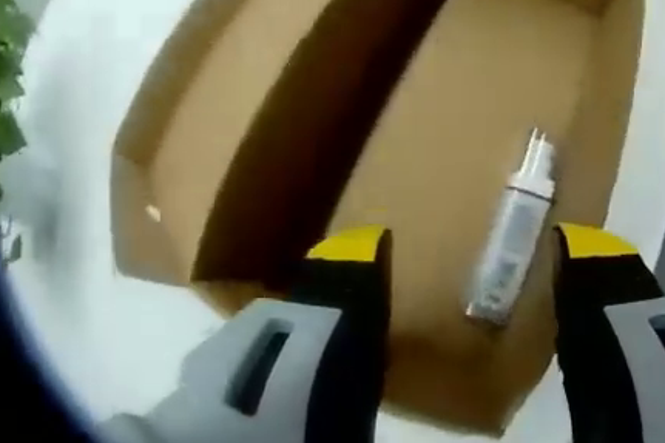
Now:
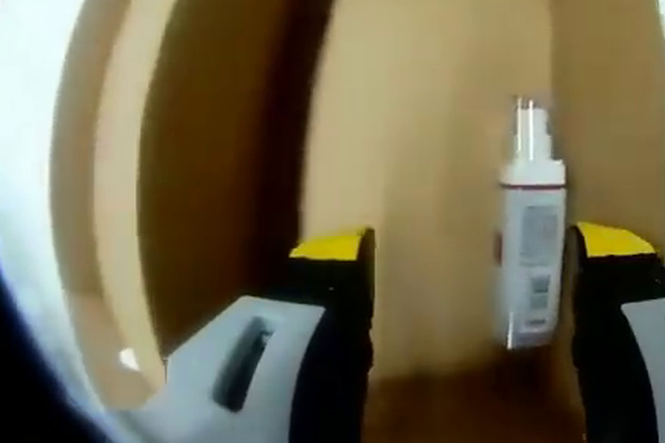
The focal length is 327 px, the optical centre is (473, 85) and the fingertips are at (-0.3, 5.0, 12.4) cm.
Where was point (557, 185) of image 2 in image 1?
[545, 198]
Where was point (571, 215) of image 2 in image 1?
[550, 220]
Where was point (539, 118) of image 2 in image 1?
[546, 148]
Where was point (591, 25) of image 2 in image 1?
[600, 89]
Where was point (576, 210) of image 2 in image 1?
[555, 218]
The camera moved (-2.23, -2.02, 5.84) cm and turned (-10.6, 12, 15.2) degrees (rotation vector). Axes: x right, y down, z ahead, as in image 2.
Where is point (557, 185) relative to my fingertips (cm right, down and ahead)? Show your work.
In image 1: (545, 198)
Lens distortion: small
Without the rotation = (545, 198) rotated by (10.6, -12, -15.2) degrees = (492, 120)
Shift in x = 492 - 557 = -65 px
Pixels from centre = 492 - 473 = 19 px
Depth = (focal length × move right - pixels from centre × move ahead) / shift = (327 × (-2.23) - 19 × 5.84) / (-65) = (-729.21 - 110.96) / (-65) = -840.17 / (-65) = 12.9 cm
Right of the camera ≈ 3.5 cm
Down from the camera ≈ 4.2 cm
From the fingertips = (right, down, depth) - fingertips = (3.5, 4.2, 12.9) - (-0.3, 5.0, 12.4) = (3.8, -0.8, 0.5) cm
Between the fingers? maybe
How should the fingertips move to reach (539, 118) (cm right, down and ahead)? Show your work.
In image 1: (546, 148)
Lens distortion: small
Without the rotation = (546, 148) rotated by (10.6, -12, -15.2) degrees = (482, 75)
Shift in x = 482 - 539 = -57 px
Pixels from centre = 482 - 473 = 9 px
Depth = (focal length × move right - pixels from centre × move ahead) / shift = (327 × (-2.23) - 9 × 5.84) / (-57) = (-729.21 - 52.56) / (-57) = -781.77 / (-57) = 13.7 cm
Right of the camera = (x - centre x) × depth / focal length = (539 - 473) × 13.7 / 327 = 2.8 cm
Down from the camera = (y - centre y) × depth / focal length = (118 - 85) × 13.7 / 327 = 1.4 cm
From the fingertips = (right, down, depth) - fingertips = (2.8, 1.4, 13.7) - (-0.3, 5.0, 12.4) = (3.1, -3.6, 1.3) cm
Between the fingers? no
